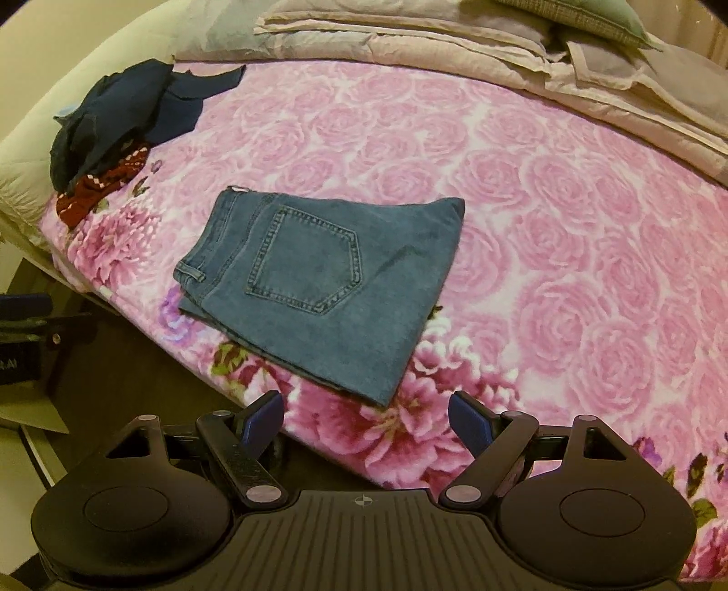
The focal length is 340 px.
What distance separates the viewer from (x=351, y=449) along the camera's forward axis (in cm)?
33.7

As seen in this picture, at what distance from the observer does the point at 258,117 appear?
1.982 ft

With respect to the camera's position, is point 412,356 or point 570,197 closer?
point 412,356

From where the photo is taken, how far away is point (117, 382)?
100.9cm

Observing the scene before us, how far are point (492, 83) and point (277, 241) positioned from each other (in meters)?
0.562

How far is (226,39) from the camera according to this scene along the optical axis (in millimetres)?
694

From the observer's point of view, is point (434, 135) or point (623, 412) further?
point (434, 135)

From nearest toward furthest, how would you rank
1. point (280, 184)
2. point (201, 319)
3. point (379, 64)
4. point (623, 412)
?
1. point (623, 412)
2. point (201, 319)
3. point (280, 184)
4. point (379, 64)

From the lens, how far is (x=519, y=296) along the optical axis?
1.245 feet

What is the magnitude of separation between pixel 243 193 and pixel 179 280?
14.8 centimetres

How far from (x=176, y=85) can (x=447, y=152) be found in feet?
2.510

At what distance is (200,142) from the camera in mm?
605

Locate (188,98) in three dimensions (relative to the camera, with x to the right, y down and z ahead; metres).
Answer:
(-0.470, -0.575, 0.676)

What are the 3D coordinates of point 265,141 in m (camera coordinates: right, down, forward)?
(-0.188, -0.328, 0.563)

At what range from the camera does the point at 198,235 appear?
487 millimetres

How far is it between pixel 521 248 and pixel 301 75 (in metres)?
0.652

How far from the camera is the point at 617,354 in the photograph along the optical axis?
0.331m

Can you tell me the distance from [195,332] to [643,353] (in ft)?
1.939

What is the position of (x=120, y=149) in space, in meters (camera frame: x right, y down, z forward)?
(-0.590, -0.398, 0.589)

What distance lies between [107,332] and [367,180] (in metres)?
1.244

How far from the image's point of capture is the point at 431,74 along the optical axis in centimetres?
58.8

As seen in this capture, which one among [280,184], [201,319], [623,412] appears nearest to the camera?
[623,412]

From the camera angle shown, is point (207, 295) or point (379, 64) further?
point (379, 64)
